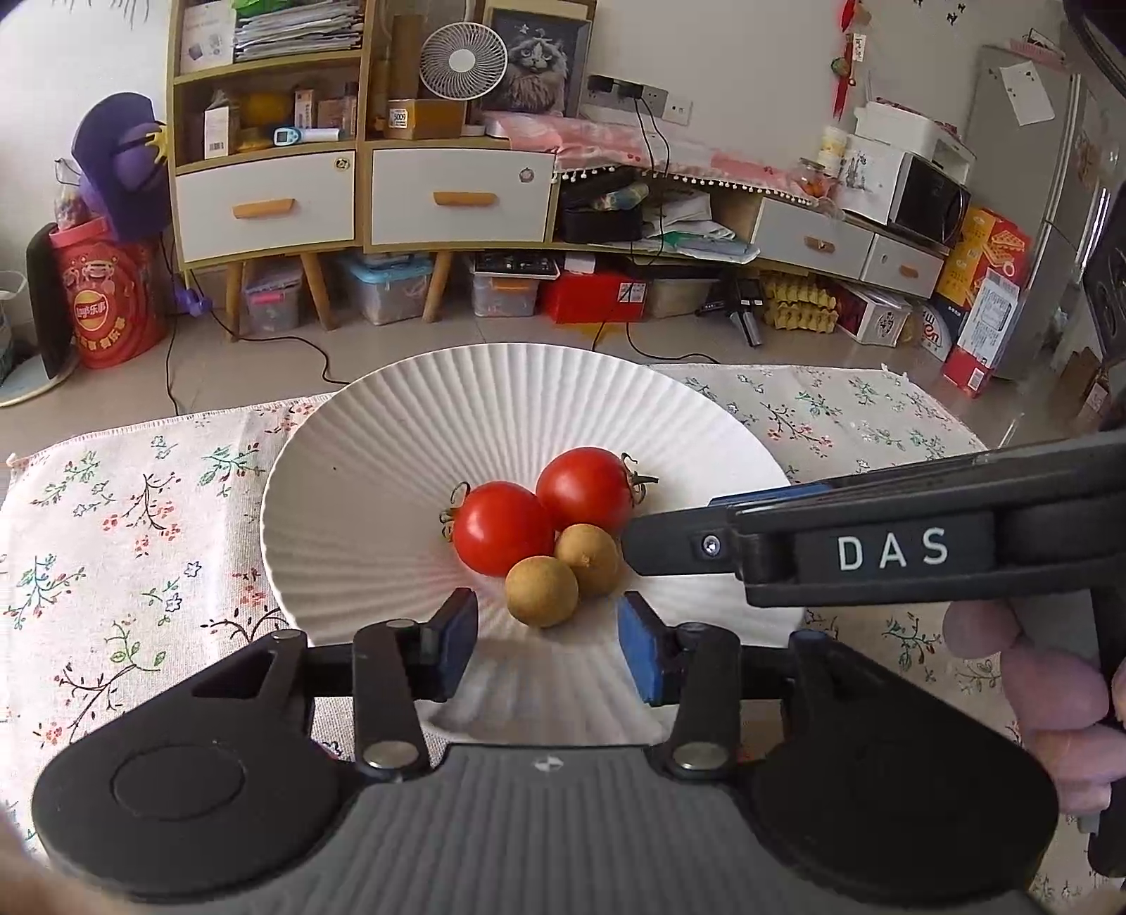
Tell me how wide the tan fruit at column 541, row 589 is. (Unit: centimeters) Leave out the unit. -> 2.4
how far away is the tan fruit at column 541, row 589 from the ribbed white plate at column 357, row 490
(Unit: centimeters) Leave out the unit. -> 8.6
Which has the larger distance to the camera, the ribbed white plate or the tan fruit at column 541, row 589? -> ribbed white plate
